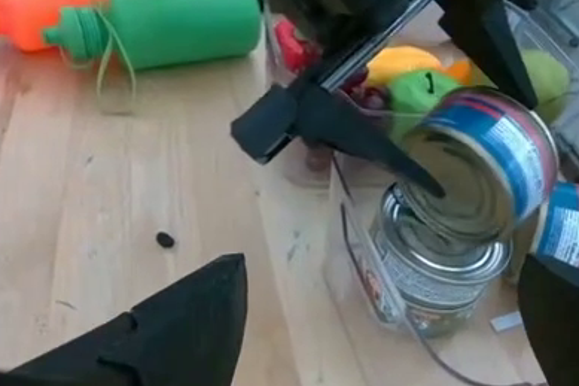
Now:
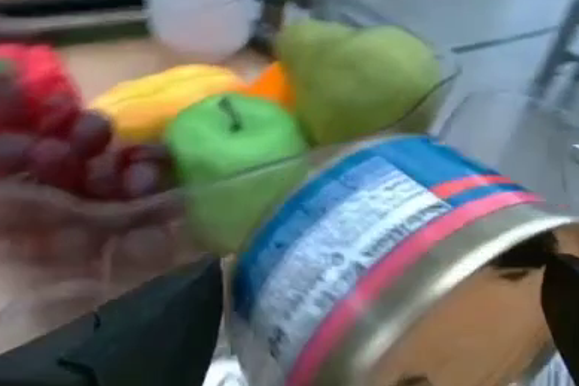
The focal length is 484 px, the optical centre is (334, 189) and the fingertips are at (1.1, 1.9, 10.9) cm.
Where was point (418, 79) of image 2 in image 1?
[552, 88]
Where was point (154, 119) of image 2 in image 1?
[384, 75]
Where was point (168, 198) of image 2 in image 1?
[386, 114]
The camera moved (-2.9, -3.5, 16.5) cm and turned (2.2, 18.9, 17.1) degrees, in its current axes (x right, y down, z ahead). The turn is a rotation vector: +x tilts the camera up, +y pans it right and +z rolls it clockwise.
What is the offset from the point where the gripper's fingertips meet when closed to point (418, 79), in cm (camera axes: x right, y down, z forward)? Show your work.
In image 1: (552, 88)
Lens distortion: small
With the camera's turn undone = (552, 88) rotated by (-2.2, -18.9, -17.1) degrees = (348, 82)
Shift in x = 348 - 418 = -70 px
Pixels from centre = 348 - 334 = 14 px
Depth = (focal length * move right - pixels from centre * move ahead) / shift = (484 * (-2.9) - 14 * 16.5) / (-70) = (-1403.6 - 231) / (-70) = -1634.6 / (-70) = 23.4 cm
Right of the camera = (x - centre x) * depth / focal length = (418 - 334) * 23.4 / 484 = 4.1 cm
Down from the camera = (y - centre y) * depth / focal length = (79 - 189) * 23.4 / 484 = -5.3 cm
From the fingertips = (right, down, depth) - fingertips = (4.1, -5.3, 23.4) - (1.1, 1.9, 10.9) = (3.0, -7.2, 12.5) cm
Between the fingers? no
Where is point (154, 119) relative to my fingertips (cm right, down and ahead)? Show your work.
In image 1: (384, 75)
Lens distortion: small, but there's too little parallax to triangulate reliably
Estimated depth ~ 24.6 cm
Right of the camera = (x - centre x) * depth / focal length = (154 - 334) * 24.6 / 484 = -9.1 cm
Down from the camera = (y - centre y) * depth / focal length = (119 - 189) * 24.6 / 484 = -3.6 cm
From the fingertips = (right, down, depth) - fingertips = (-9.1, -3.6, 24.6) - (1.1, 1.9, 10.9) = (-10.2, -5.5, 13.7) cm
Between the fingers? no
